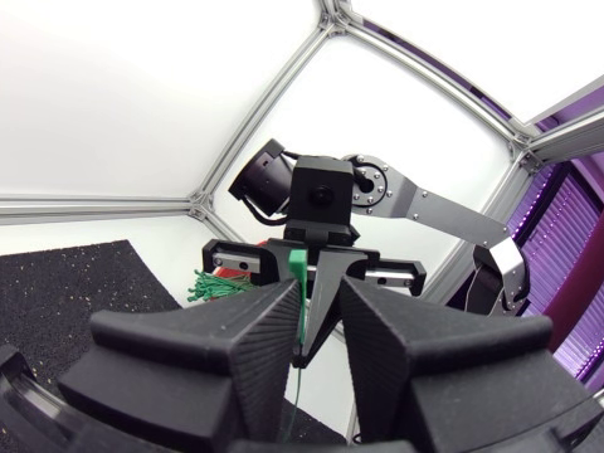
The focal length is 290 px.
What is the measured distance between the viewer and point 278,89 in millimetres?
781

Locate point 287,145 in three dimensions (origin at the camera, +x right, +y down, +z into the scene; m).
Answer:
(-0.044, -0.238, 0.816)

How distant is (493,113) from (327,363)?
79.8 cm

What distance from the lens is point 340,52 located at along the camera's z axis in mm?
745

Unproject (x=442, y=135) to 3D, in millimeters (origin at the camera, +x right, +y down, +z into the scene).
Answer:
(388, -249, 693)

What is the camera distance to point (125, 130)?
485 mm

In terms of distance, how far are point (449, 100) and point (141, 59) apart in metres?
0.774

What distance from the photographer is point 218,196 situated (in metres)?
0.893

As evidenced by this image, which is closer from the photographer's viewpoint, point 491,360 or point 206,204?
point 491,360

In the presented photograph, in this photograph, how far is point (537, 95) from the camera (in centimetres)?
42.2

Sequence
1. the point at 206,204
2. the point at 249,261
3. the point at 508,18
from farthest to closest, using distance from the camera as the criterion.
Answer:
1. the point at 206,204
2. the point at 508,18
3. the point at 249,261

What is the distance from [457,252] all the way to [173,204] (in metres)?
0.796

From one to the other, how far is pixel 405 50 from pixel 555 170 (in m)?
2.375

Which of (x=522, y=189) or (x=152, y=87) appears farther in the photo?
(x=522, y=189)

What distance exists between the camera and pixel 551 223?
1973 mm

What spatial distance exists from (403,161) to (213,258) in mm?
661

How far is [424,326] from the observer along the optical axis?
47 mm

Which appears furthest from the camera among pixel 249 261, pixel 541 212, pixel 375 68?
pixel 541 212

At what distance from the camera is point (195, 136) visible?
0.696 metres

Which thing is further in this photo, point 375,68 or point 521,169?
point 375,68

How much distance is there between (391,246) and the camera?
2.502 feet

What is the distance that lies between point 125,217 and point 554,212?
10.361 feet

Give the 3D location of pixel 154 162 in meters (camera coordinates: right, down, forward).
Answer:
(-0.370, -0.151, 0.630)
